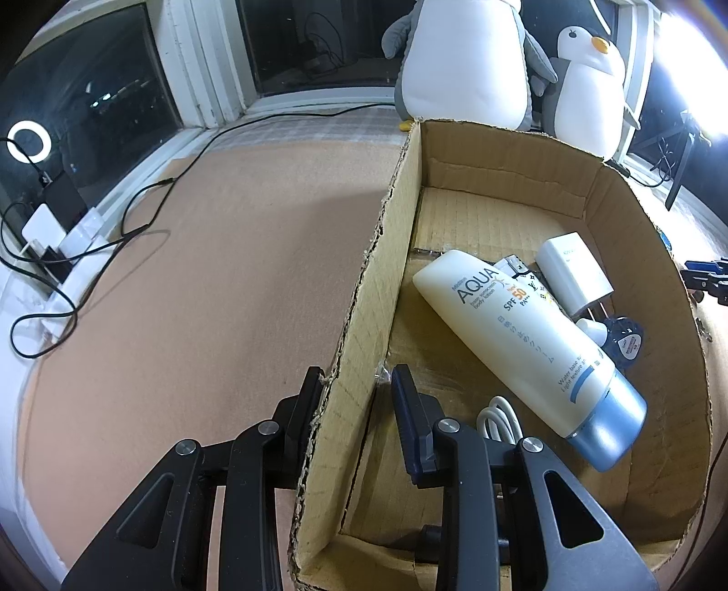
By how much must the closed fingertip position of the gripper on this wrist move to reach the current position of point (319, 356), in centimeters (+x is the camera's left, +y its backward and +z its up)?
(2.1, -1.5, 0.7)

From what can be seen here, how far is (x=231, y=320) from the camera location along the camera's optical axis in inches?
6.39

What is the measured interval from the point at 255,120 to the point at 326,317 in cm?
42.4

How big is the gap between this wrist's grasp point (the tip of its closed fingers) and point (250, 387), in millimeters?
59

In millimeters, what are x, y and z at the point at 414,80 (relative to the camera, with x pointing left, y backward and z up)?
(-66, -246, 261)

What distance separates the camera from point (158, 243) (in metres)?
0.218

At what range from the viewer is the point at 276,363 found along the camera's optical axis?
145 millimetres

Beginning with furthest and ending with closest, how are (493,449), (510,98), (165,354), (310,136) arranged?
(310,136)
(510,98)
(165,354)
(493,449)

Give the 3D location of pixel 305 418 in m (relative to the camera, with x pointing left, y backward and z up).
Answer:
(0.017, -0.082, -0.036)

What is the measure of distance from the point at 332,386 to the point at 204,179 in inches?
12.59

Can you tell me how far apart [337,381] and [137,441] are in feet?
0.510

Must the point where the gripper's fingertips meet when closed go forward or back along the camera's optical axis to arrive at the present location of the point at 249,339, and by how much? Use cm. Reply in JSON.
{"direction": "forward", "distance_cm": 2.3}

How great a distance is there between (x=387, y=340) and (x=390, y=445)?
2.01 inches

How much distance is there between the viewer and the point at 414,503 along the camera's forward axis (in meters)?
0.097

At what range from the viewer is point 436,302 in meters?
0.137

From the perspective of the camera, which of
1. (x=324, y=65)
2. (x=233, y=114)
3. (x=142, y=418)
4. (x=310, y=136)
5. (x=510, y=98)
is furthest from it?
(x=233, y=114)

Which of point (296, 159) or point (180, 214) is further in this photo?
point (296, 159)

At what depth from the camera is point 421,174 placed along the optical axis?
0.204 m

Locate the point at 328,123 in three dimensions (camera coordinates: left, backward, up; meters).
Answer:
(0.042, -0.333, 0.252)

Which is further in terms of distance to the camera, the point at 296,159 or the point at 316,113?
the point at 316,113

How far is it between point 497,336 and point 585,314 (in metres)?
0.069

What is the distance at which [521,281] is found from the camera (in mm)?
140

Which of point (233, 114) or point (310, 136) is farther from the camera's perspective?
point (233, 114)

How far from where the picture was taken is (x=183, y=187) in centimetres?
27.4

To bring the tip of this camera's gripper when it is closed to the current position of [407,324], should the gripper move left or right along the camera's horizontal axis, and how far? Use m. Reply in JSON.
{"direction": "right", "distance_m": 0.026}

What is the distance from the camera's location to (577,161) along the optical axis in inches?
5.87

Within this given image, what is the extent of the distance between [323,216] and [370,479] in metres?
0.179
